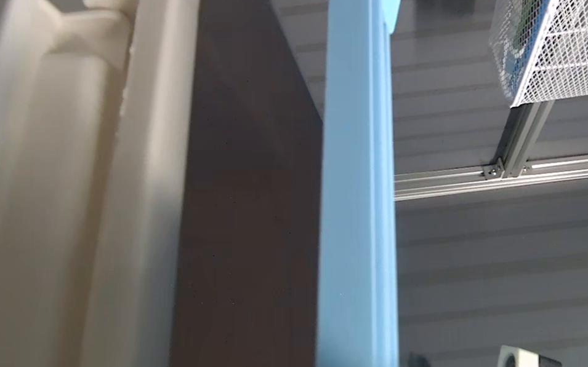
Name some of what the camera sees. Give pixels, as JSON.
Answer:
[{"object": "lid", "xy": [358, 160]}]

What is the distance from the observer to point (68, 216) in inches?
3.67

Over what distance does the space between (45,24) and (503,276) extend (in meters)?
0.737

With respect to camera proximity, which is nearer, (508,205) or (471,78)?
(471,78)

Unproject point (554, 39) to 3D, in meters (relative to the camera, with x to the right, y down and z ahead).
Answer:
(0.206, -0.106, 0.289)

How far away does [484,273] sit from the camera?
0.693 m

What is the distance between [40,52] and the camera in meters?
0.107

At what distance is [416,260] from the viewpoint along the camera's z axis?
0.738 metres

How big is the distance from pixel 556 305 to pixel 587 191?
0.214 meters

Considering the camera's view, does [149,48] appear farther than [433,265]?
No

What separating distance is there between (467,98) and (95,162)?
56.6 centimetres

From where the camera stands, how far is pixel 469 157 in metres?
0.717

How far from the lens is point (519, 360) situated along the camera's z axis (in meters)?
0.335

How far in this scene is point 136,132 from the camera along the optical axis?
89 mm

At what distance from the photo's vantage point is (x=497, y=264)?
69.2 centimetres

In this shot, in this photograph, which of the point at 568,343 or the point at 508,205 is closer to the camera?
the point at 568,343

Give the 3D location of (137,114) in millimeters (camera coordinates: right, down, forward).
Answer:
(-30, -13, 90)

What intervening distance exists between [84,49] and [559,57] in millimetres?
340
